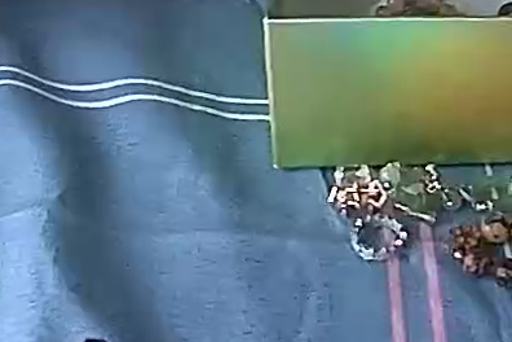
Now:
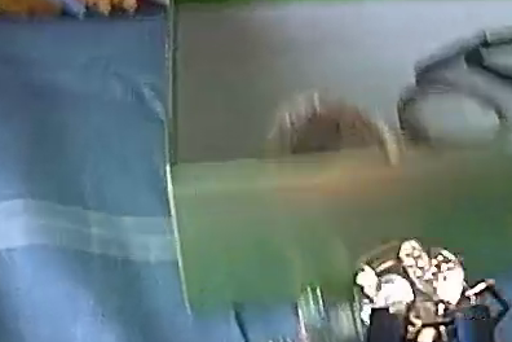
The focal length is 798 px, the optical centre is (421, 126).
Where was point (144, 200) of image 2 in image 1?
[246, 80]
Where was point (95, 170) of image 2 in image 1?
[203, 58]
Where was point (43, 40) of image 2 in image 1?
out of view
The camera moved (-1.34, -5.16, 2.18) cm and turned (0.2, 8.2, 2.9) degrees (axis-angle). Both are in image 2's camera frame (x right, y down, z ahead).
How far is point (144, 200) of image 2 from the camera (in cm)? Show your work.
Match in image 1: (246, 80)
Lens distortion: too large to triangulate
Depth by eye ~ 36.2 cm
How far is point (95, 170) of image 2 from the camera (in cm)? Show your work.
Match in image 1: (203, 58)
Lens distortion: too large to triangulate
Depth by eye ~ 37.6 cm
